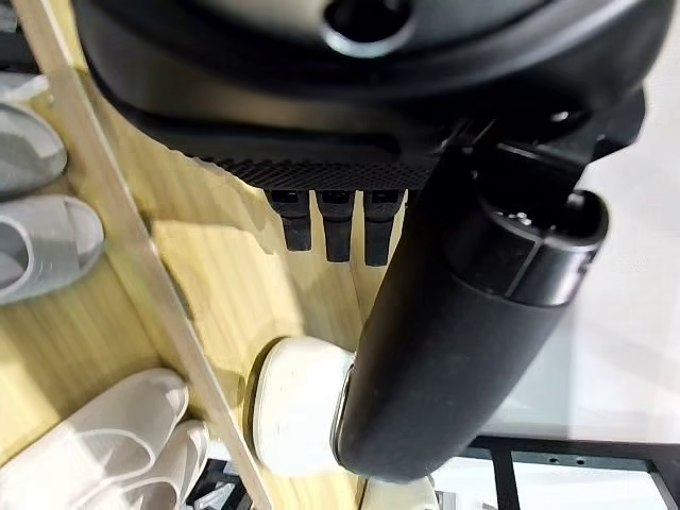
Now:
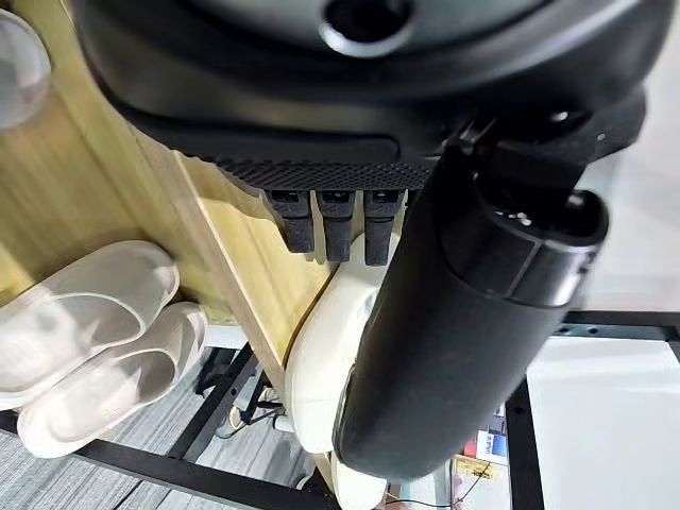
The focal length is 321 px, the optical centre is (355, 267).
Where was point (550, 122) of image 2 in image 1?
on the gripper
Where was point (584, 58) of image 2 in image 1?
on the gripper
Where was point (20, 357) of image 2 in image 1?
[42, 497]
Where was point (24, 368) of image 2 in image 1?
[44, 507]
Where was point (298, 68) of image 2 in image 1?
on the gripper
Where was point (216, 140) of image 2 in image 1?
on the gripper
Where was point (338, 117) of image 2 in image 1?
on the gripper
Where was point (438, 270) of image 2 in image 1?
on the gripper
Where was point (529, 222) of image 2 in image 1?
on the gripper
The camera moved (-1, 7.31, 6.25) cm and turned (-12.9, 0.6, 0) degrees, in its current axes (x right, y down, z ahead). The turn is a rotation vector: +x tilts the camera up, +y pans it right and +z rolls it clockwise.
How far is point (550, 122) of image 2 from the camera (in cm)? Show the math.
Match in image 1: it moves with the camera, so can't triangulate
Depth ≈ 4.7 cm
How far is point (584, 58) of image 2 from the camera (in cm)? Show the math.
Match in image 1: it moves with the camera, so can't triangulate
Depth ≈ 4.0 cm
